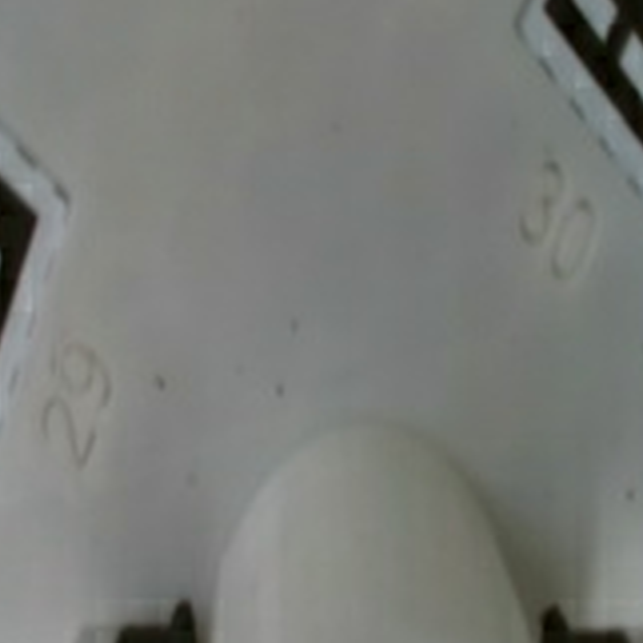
Estimate depth: point (349, 301). Tell me briefly.
Around 7.7 cm.

the depth at point (429, 413)? Answer in a sentence.
The depth is 8.1 cm.

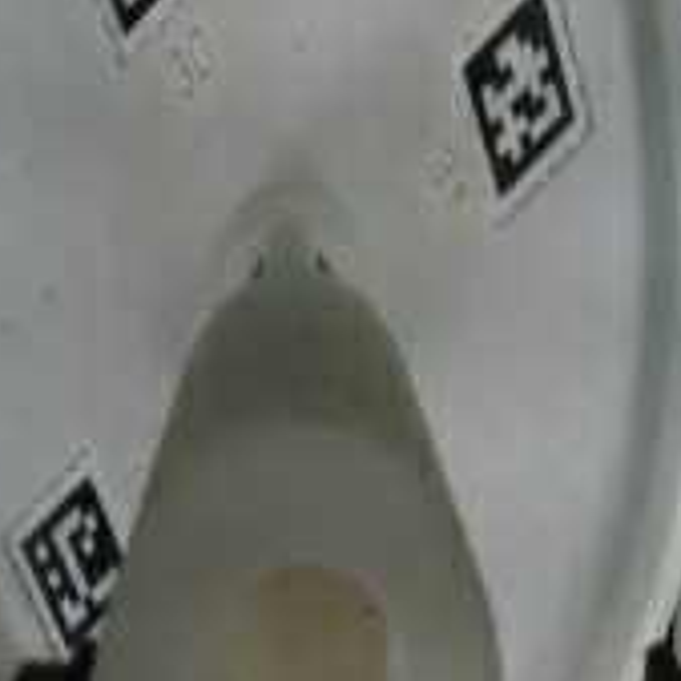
Estimate depth: point (163, 308). Tell me briefly.
Around 14.9 cm.

the depth at point (485, 546)? Answer in a sentence.
The depth is 16.5 cm.

